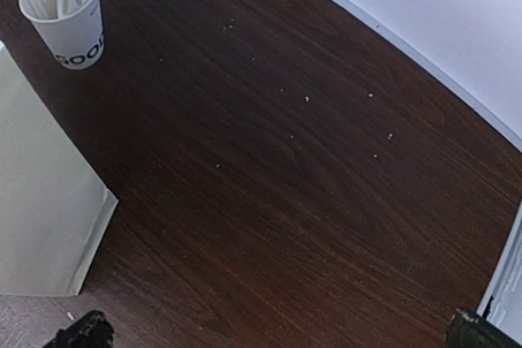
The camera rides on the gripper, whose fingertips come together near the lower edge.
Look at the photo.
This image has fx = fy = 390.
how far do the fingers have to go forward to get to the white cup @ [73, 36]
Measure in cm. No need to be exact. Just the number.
31
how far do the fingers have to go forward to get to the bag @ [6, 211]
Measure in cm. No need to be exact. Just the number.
8
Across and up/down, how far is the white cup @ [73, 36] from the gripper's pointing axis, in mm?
213 left and 32 up
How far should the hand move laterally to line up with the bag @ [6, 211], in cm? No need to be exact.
15 left
